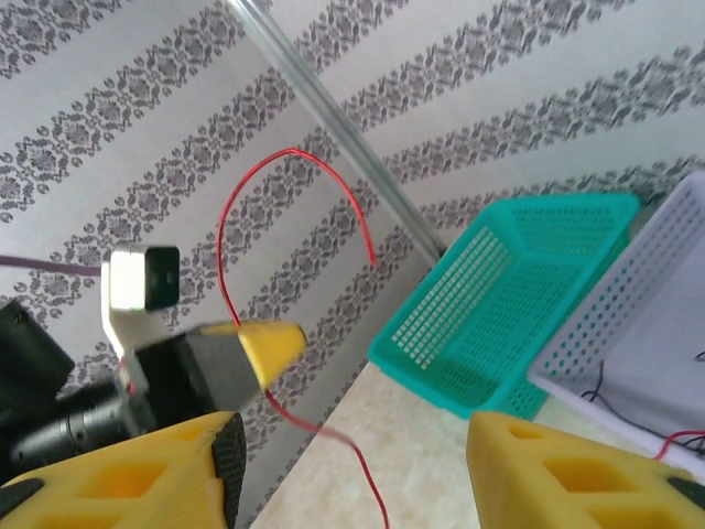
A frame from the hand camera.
[request] Could you estimate how much farther the spot at <413, 62> is from the camera than the spot at <671, 407>, in centimetres? A rough figure will do. Just the number.
[reply] 23
[request] Distance of the spot at <161, 35> from the lens, in centimetres? A rough figure will do. Just the number.
[reply] 69
[request] what's the real distance the spot at <110, 425> to the spot at <241, 451>
Use centimetres. A rough figure will do. Just the number.
[reply] 21
[request] Find which of the spot at <19, 101> and the spot at <110, 425> lies farther from the camera.
[reply] spot at <19, 101>
[request] The spot at <241, 451> vs the spot at <367, 377>, which is nearer the lens?
[reply] spot at <241, 451>
[request] How distant is the spot at <413, 62> from the spot at <367, 377>, in centimetres? A rough figure will do. Just the number.
[reply] 54
